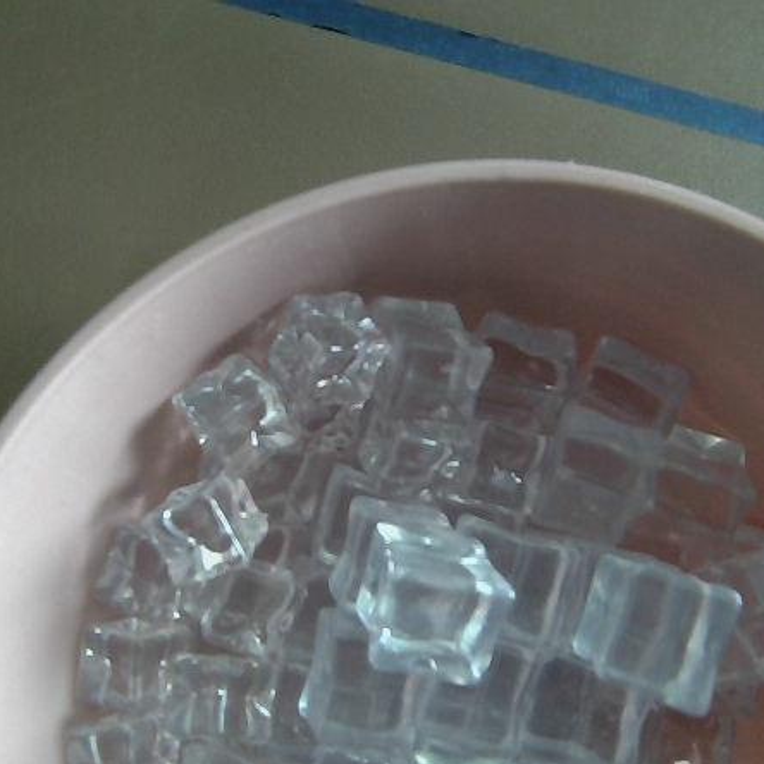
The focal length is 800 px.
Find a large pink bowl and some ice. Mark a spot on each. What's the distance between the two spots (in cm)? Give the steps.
Large pink bowl: pixel (589, 250), depth ≈ 15.6 cm
Ice: pixel (654, 628), depth ≈ 15.1 cm
Difference in the image plane ≈ 7.4 cm
Depth difference = 15.6 − 15.1 = 0.5 cm
Total distance = √(difference in the image plane² + depth difference²) = √(7.4² + 0.5²) = 7.4 cm
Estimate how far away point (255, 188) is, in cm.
22.9
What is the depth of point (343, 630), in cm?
17.2
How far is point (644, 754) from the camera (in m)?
0.184
